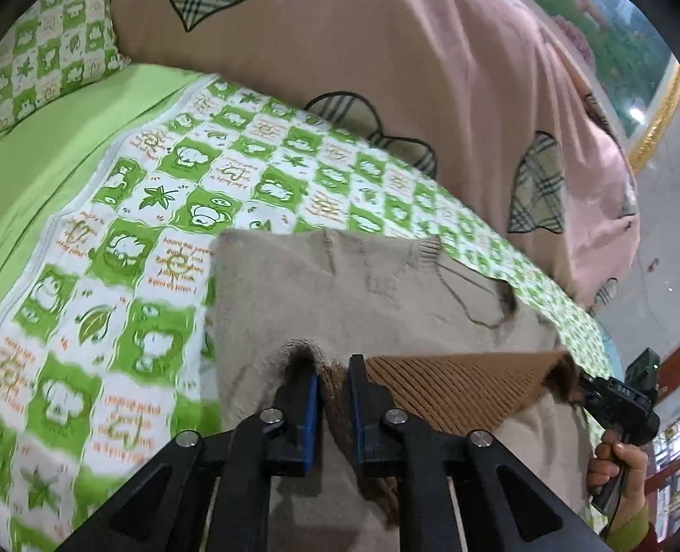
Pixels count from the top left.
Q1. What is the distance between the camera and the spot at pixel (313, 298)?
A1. 16.2cm

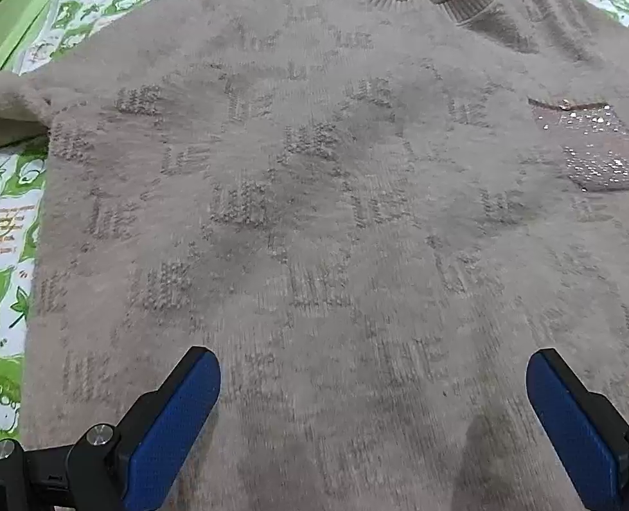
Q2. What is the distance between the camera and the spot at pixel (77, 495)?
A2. 5.6cm

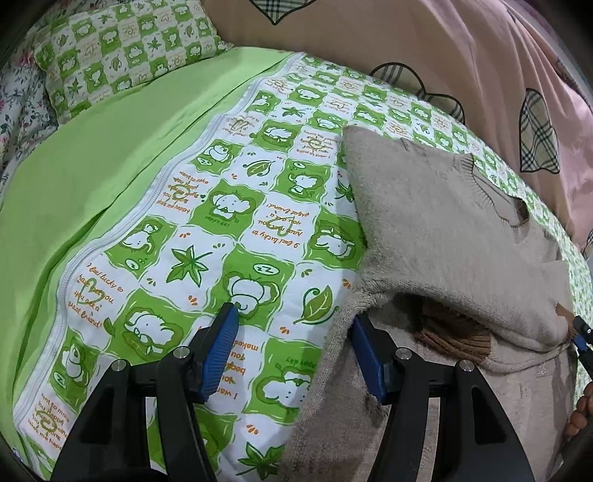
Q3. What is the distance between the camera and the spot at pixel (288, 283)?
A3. 13.4cm

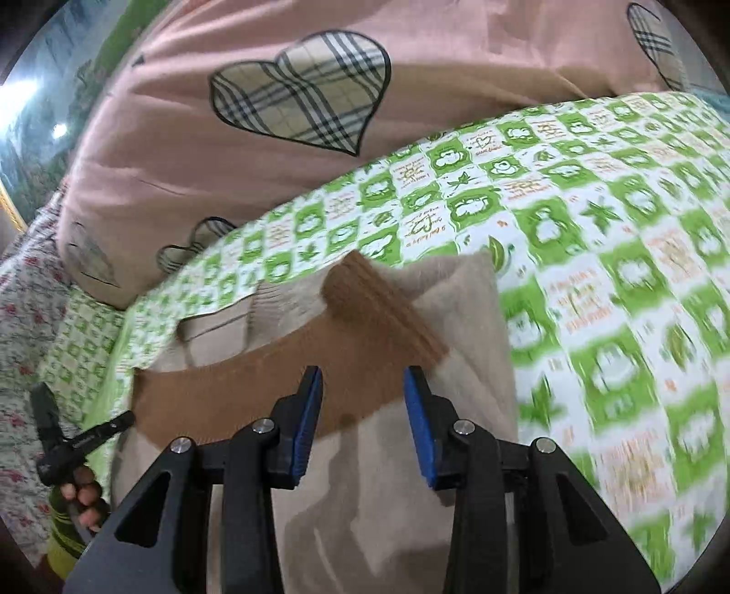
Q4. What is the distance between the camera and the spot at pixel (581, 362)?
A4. 10.2cm

